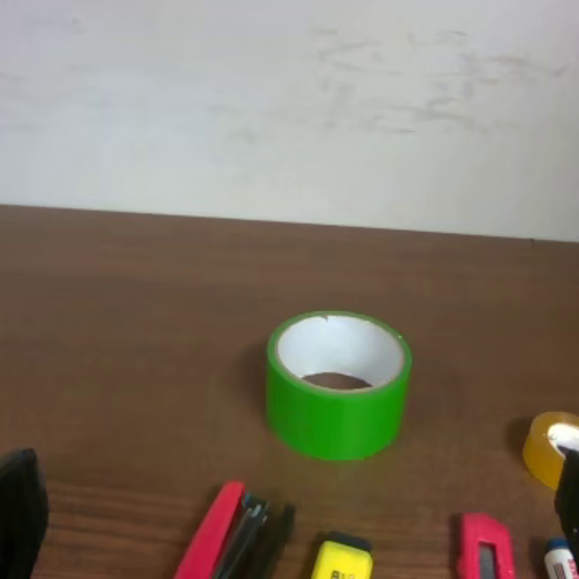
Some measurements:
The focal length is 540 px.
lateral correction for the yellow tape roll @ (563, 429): right
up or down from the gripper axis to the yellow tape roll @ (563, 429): down
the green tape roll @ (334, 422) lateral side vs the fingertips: right
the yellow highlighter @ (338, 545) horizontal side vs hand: right
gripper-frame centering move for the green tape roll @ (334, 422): right by 15 mm, down by 128 mm
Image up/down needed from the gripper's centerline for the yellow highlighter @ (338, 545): down
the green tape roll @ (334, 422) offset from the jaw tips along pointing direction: 171 mm
